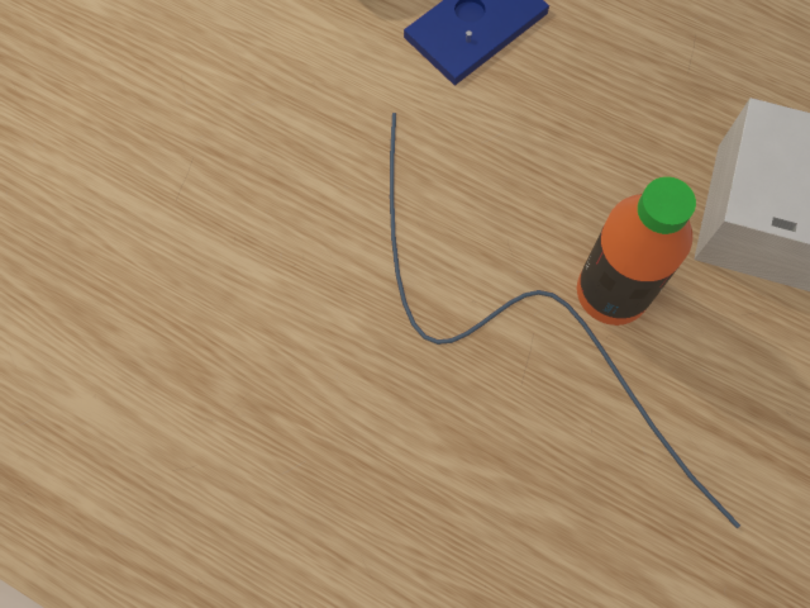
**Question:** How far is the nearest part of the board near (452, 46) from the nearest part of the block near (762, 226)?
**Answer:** ~173 mm

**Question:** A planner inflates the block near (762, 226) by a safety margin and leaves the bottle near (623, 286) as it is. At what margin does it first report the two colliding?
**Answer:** ~38 mm

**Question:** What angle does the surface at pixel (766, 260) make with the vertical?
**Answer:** ~0 degrees

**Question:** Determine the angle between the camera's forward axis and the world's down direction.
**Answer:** ~20 degrees

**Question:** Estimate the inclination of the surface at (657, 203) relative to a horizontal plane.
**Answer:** ~0 degrees

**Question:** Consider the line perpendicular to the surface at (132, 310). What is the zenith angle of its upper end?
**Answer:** ~0 degrees

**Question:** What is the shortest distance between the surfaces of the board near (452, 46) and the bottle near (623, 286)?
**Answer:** ~178 mm

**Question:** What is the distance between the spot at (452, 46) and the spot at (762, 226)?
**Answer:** ~273 mm

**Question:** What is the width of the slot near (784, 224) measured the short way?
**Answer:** ~7 mm

